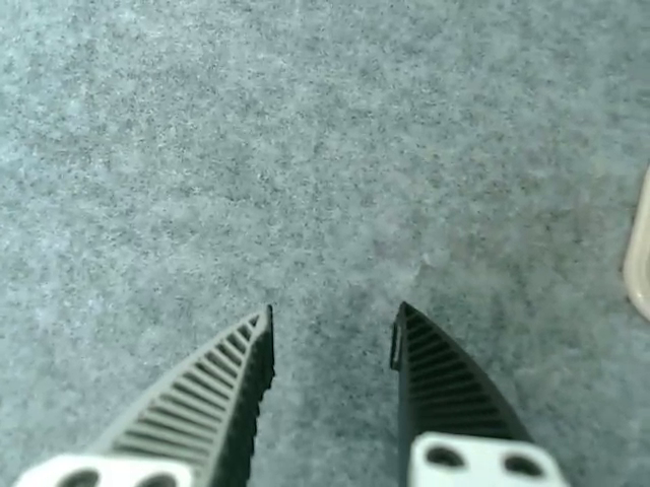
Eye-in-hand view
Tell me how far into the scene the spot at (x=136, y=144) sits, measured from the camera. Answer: ~17.9 centimetres
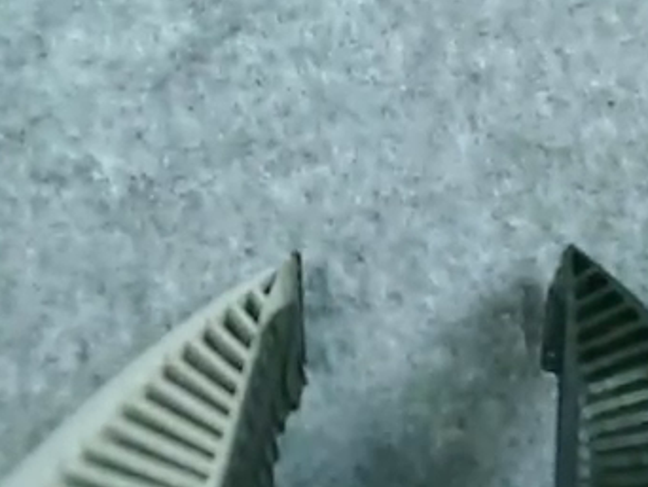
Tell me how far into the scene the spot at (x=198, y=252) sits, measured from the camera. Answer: ~13.8 centimetres
